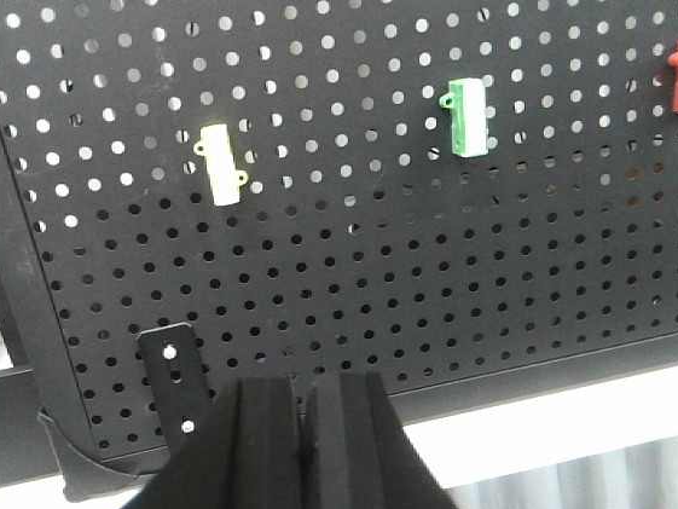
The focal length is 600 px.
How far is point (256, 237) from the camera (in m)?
0.325
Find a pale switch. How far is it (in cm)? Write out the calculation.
Pixel: (220, 163)
Endpoints: (206, 127), (235, 202)
Size in the image = √((235 - 206)² + (202 - 127)²) = 80 px
Physical size ≈ 4.0 cm
Depth = focal length × physical size / size in the image = 600 × 4.0 / 80 = 30.0 cm
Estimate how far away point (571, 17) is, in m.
0.317
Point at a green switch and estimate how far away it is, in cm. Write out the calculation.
Pixel: (470, 117)
Endpoints: (461, 79), (466, 157)
Size in the image = √((466 - 461)² + (157 - 79)²) = 78 px
Physical size ≈ 3.9 cm
Depth = focal length × physical size / size in the image = 600 × 3.9 / 78 = 30.0 cm
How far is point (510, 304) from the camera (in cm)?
35.3
